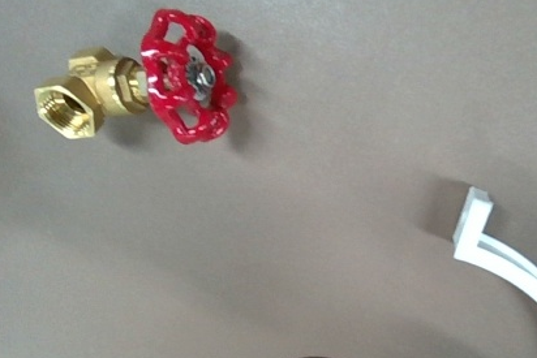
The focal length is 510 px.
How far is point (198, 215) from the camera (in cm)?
24.5
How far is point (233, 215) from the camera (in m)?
0.242
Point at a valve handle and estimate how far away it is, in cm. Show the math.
Position in the image: (187, 68)
Edges: (179, 11), (198, 139)
Apparent span = √((198 − 179)² + (139 − 11)²) = 129 px
Real span ≈ 4.7 cm
Depth = focal length × real span / apparent span = 510 × 4.7 / 129 = 18.6 cm
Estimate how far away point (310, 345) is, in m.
0.256
